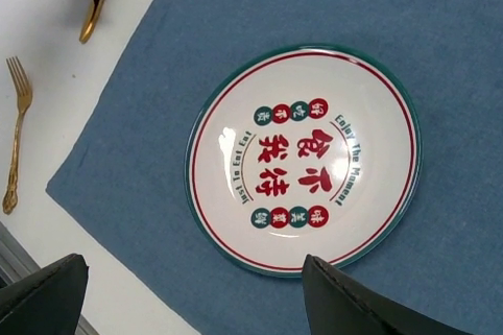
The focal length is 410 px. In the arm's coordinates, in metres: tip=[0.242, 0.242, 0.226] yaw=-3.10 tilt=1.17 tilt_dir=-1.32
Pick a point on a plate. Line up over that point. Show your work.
Plate: at (302, 160)
Where the gripper would land: (317, 292)
Error right in the picture ≈ -0.006 m
Error up in the picture ≈ 0.112 m
Picture right, in the arm's axes = (cos(yaw), sin(yaw)) = (cos(-3.10), sin(-3.10)) = (-0.999, -0.042)
Picture up, in the arm's axes = (-sin(yaw), cos(yaw)) = (0.042, -0.999)
Move = error right × picture right + error up × picture up = -0.006 × (-0.999, -0.042) + 0.112 × (0.042, -0.999) = (0.011, -0.112) m
New position = tip + move = (0.242, 0.242) + (0.011, -0.112) = (0.253, 0.130) m
Distance to move = √(0.011² + (-0.112)²) = 0.113 m
Lined up already (within 0.02 m)? 0.113 ≥ 0.02, so no
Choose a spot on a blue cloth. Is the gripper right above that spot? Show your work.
Blue cloth: at (455, 27)
Where the gripper would land: (317, 292)
Error right in the picture ≈ 0.120 m
Error up in the picture ≈ 0.201 m
Picture right, in the arm's axes = (cos(yaw), sin(yaw)) = (cos(-3.10), sin(-3.10)) = (-0.999, -0.042)
Picture up, in the arm's axes = (-sin(yaw), cos(yaw)) = (0.042, -0.999)
Move = error right × picture right + error up × picture up = 0.120 × (-0.999, -0.042) + 0.201 × (0.042, -0.999) = (-0.111, -0.206) m
New position = tip + move = (0.242, 0.242) + (-0.111, -0.206) = (0.131, 0.036) m
Distance to move = √((-0.111)² + (-0.206)²) = 0.234 m
Lined up (within 0.02 m)? 0.234 ≥ 0.02, so no
